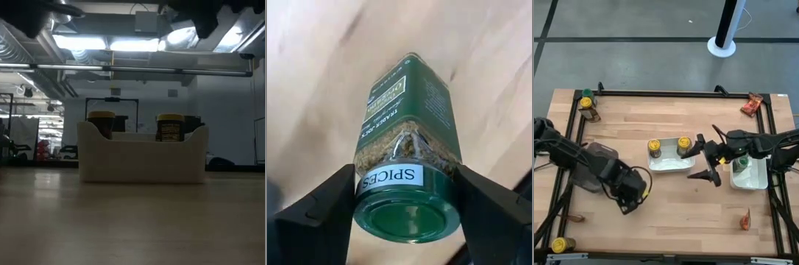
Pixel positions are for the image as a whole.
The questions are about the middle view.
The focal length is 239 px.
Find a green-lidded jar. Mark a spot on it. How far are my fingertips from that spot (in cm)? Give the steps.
Where the fingertips would meet: pixel (398, 176), depth ≈ 11.0 cm
Green-lidded jar: pixel (405, 140), depth ≈ 10.2 cm
Ahead = object depth − fingertip depth = 10.2 − 11.0 = -0.8 cm
Right of the fingertips ≈ 0.2 cm
Down from the fingertips ≈ -1.7 cm
Straight-line distance = √(ahead² + right² + down²) = √((-0.8)² + 0.2² + (-1.7)²) = 1.9 cm
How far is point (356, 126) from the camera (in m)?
0.20
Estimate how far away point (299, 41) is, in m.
0.17
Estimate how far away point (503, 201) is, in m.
0.07
